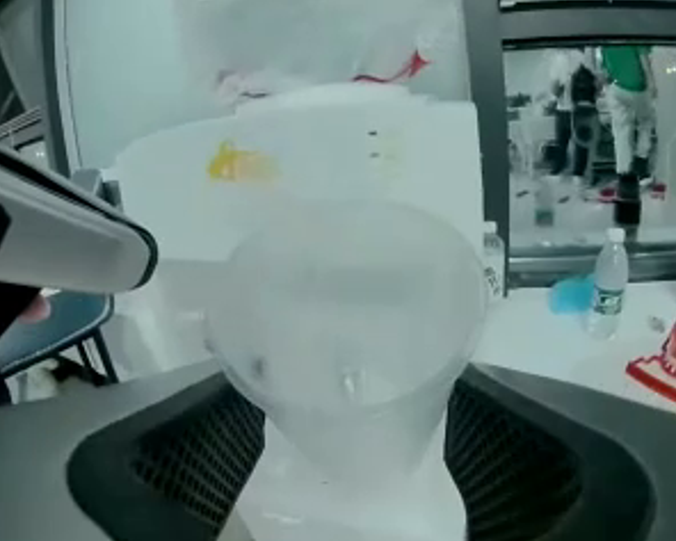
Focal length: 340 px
Compare point column 510, row 361 with point column 62, row 110: which one is closer to the camera?
Point column 510, row 361
How far is point column 62, row 110 to point column 510, row 361?
1915 mm
Now determine: point column 654, row 375 or point column 117, row 375, which is farther from the camera?
Point column 117, row 375
Tell me the distance from the camera to point column 151, row 71.
1028 mm
